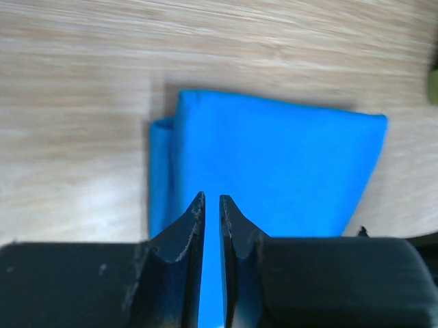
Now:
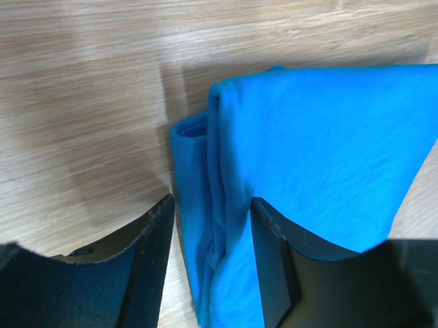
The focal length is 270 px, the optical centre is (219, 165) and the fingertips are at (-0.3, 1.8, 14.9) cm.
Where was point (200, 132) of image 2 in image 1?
[170, 126]
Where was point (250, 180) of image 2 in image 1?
[199, 165]
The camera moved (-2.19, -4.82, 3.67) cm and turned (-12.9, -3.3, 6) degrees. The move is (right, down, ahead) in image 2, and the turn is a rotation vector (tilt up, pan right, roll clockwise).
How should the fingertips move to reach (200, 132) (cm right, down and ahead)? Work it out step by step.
In image 1: (170, 126)
Lens distortion: small
Without the rotation = (170, 126) rotated by (12.9, 3.3, -6) degrees = (176, 66)
Parallax in y = 66 - 132 = -66 px
Pixels from centre = 66 - 165 = -99 px
Depth = (focal length * move down - pixels from centre * move ahead) / parallax = (270 * (-4.82) - (-99) * 3.67) / (-66) = (-1301.4 - (-363.33)) / (-66) = -938.07 / (-66) = 14.2 cm
Right of the camera = (x - centre x) * depth / focal length = (200 - 219) * 14.2 / 270 = -1.0 cm
Down from the camera = (y - centre y) * depth / focal length = (132 - 165) * 14.2 / 270 = -1.7 cm
Offset = (right, down, depth) - fingertips = (-1.0, -1.7, 14.2) - (-0.3, 1.8, 14.9) = (-0.7, -3.5, -0.7) cm
If I closed now, would that point be between the fingertips? no
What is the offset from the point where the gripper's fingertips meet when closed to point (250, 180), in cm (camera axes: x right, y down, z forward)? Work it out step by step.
In image 1: (199, 165)
Lens distortion: small
Without the rotation = (199, 165) rotated by (12.9, 3.3, -6) degrees = (211, 105)
Parallax in y = 105 - 180 = -75 px
Pixels from centre = 105 - 165 = -60 px
Depth = (focal length * move down - pixels from centre * move ahead) / parallax = (270 * (-4.82) - (-60) * 3.67) / (-75) = (-1301.4 - (-220.2)) / (-75) = -1081.2 / (-75) = 14.4 cm
Right of the camera = (x - centre x) * depth / focal length = (250 - 219) * 14.4 / 270 = 1.7 cm
Down from the camera = (y - centre y) * depth / focal length = (180 - 165) * 14.4 / 270 = 0.8 cm
Offset = (right, down, depth) - fingertips = (1.7, 0.8, 14.4) - (-0.3, 1.8, 14.9) = (2.0, -1.0, -0.5) cm
If I closed now, would that point be between the fingertips? maybe
